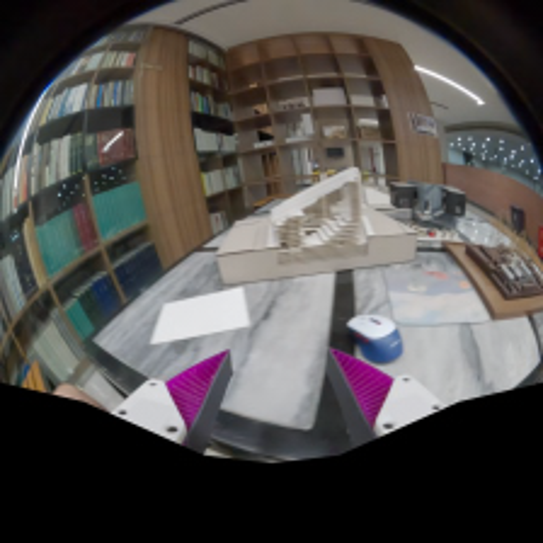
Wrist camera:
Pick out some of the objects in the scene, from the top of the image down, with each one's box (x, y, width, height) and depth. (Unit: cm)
wooden bookshelf: [187, 36, 58, 199], 276.0 cm
white architectural model: [218, 167, 199, 117], 53.4 cm
black speaker: [390, 182, 27, 26], 71.2 cm
white paper sheet: [150, 288, 100, 56], 43.4 cm
blue and white computer mouse: [347, 315, 55, 49], 27.5 cm

